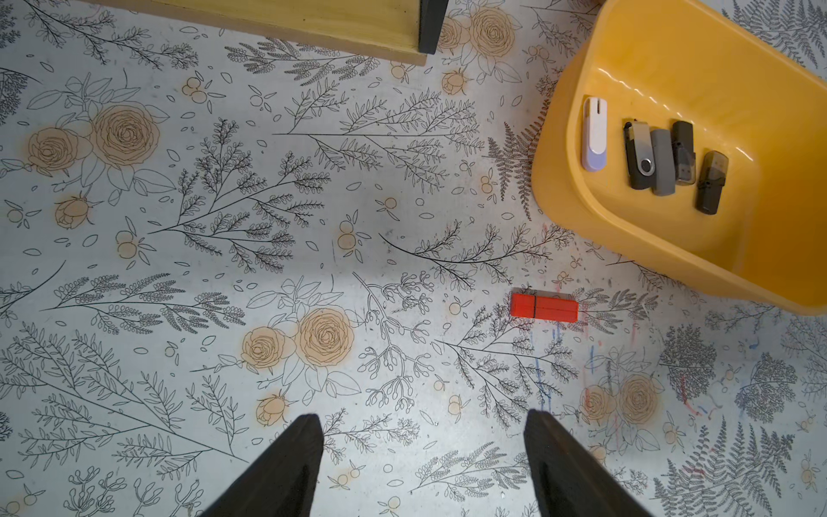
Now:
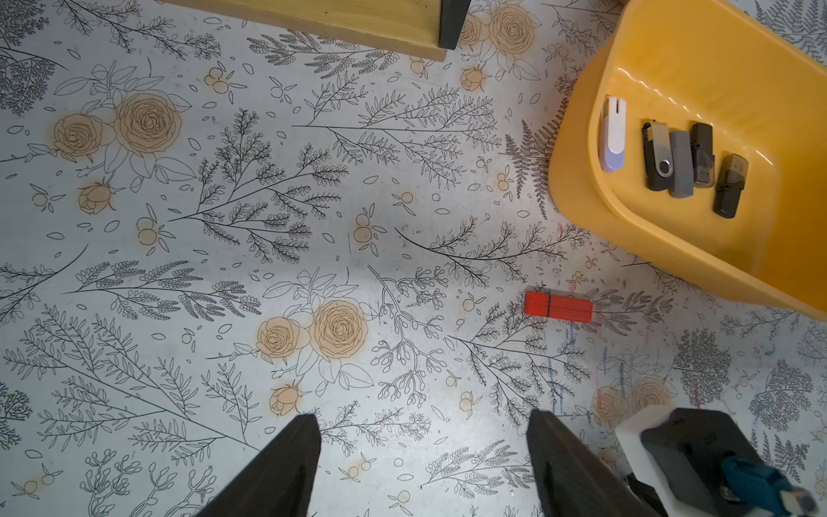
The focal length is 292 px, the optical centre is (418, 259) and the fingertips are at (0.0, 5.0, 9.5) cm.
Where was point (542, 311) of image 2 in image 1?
[529, 312]
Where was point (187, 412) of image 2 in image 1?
[172, 426]
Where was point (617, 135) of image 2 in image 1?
[598, 136]
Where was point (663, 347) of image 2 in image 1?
[650, 344]
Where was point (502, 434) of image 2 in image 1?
[491, 436]
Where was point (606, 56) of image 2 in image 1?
[584, 57]
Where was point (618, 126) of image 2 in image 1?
[599, 126]
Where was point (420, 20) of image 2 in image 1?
[399, 25]
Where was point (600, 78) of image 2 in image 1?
[577, 79]
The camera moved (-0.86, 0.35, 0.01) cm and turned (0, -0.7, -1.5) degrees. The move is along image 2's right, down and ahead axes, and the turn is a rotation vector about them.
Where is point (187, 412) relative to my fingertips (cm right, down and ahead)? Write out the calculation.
Match in image 1: (172, 426)
Lens distortion: small
With the camera's turn undone = (172, 426) rotated by (0, 0.7, 1.5) degrees = (174, 418)
Disparity in x = 174 - 187 = -13 px
Pixels from centre = 174 - 418 = -244 px
Depth = (focal length × move right - pixels from centre × move ahead) / disparity = (292 × (-0.86) - (-244) × 0.01) / (-13) = (-251.12 - (-2.44)) / (-13) = -248.68 / (-13) = 19.1 cm
Right of the camera ≈ -15.2 cm
Down from the camera ≈ 9.5 cm
From the fingertips = (right, down, depth) - fingertips = (-15.2, 9.5, 19.1) - (0.0, 5.0, 9.5) = (-15.2, 4.5, 9.6) cm
Would the fingertips close on that exact spot? no
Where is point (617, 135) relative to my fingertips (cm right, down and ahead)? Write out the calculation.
Match in image 1: (598, 136)
Lens distortion: small
With the camera's turn undone = (598, 136) rotated by (0, 0.7, 1.5) degrees = (606, 140)
Disparity in x = 606 - 617 = -11 px
Pixels from centre = 606 - 418 = 188 px
Depth = (focal length × move right - pixels from centre × move ahead) / disparity = (292 × (-0.86) - 188 × 0.01) / (-11) = (-251.12 - 1.88) / (-11) = -253 / (-11) = 23.0 cm
Right of the camera ≈ 15.7 cm
Down from the camera ≈ -9.2 cm
From the fingertips = (right, down, depth) - fingertips = (15.7, -9.2, 23.0) - (0.0, 5.0, 9.5) = (15.7, -14.2, 13.5) cm
Would the fingertips close on that exact spot? no
